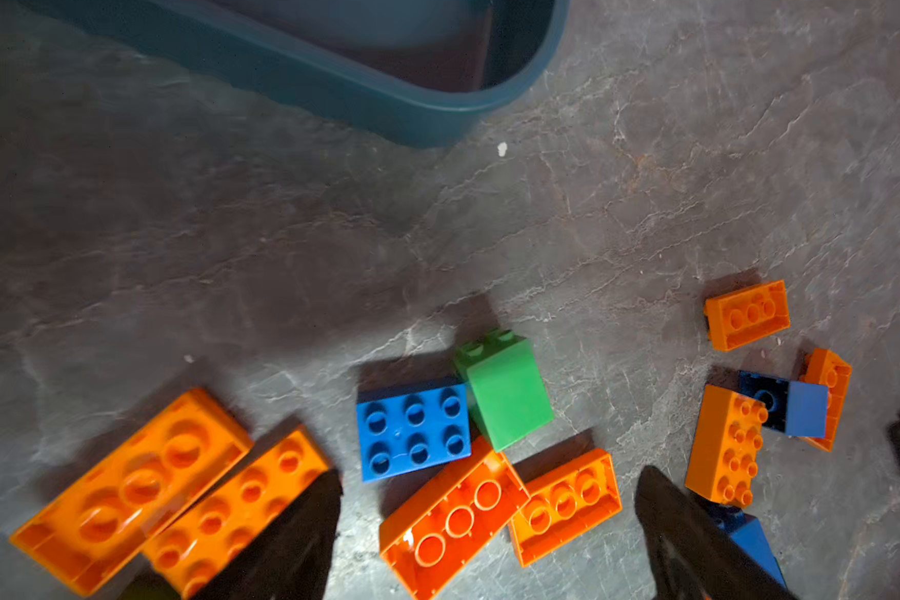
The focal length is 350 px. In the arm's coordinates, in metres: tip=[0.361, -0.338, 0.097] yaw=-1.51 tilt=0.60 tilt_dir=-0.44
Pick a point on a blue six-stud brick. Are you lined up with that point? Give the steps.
Blue six-stud brick: pixel (413, 430)
Going straight down, the gripper lands at: (438, 416)
Gap right in the image ≈ -0.011 m
Gap up in the image ≈ -0.004 m
Image right, in the arm's axes = (cos(yaw), sin(yaw)) = (cos(-1.51), sin(-1.51)) = (0.061, -0.998)
Image up, in the arm's axes = (-sin(yaw), cos(yaw)) = (0.998, 0.061)
Move = gap right × image right + gap up × image up = -0.011 × (0.061, -0.998) + (-0.004) × (0.998, 0.061) = (-0.005, 0.011) m
New position = tip + move = (0.361, -0.338) + (-0.005, 0.011) = (0.356, -0.327) m
Length of the move = √((-0.005)² + 0.011²) = 0.012 m
Lined up (within 0.02 m)? 0.012 < 0.02, so yes
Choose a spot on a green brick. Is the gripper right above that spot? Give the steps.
Green brick: pixel (503, 393)
Going straight down, the gripper lands at: (438, 416)
Gap right in the image ≈ 0.027 m
Gap up in the image ≈ 0.011 m
Image right, in the arm's axes = (cos(yaw), sin(yaw)) = (cos(-1.51), sin(-1.51)) = (0.061, -0.998)
Image up, in the arm's axes = (-sin(yaw), cos(yaw)) = (0.998, 0.061)
Move = gap right × image right + gap up × image up = 0.027 × (0.061, -0.998) + 0.011 × (0.998, 0.061) = (0.013, -0.026) m
New position = tip + move = (0.361, -0.338) + (0.013, -0.026) = (0.374, -0.364) m
Length of the move = √(0.013² + (-0.026)²) = 0.029 m
Lined up (within 0.02 m)? 0.029 ≥ 0.02, so no
